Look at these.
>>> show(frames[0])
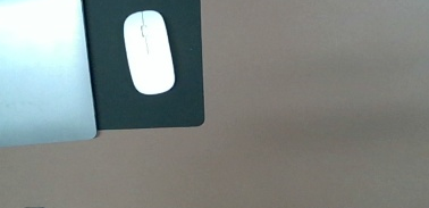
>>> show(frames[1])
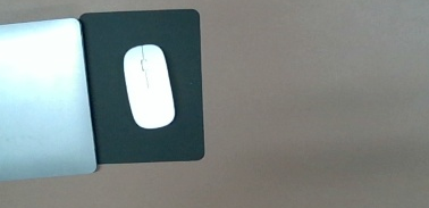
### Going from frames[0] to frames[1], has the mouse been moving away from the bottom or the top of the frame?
the top

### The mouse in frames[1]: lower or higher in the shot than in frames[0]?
lower

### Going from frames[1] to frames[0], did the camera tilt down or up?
down

